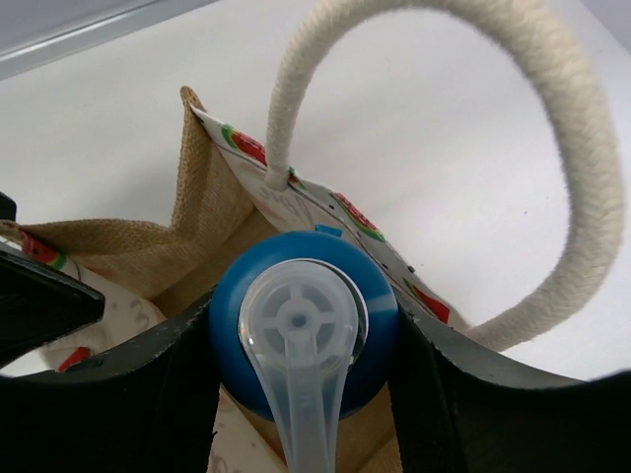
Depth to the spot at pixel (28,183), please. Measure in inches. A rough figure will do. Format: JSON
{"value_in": 13}
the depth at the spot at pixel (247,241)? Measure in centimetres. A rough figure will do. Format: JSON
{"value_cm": 31}
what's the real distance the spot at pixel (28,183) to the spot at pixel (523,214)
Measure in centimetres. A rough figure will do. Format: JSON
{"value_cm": 43}
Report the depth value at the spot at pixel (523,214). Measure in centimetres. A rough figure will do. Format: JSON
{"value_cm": 34}
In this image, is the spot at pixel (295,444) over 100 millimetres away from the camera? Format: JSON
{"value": false}
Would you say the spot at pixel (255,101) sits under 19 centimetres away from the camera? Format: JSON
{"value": false}
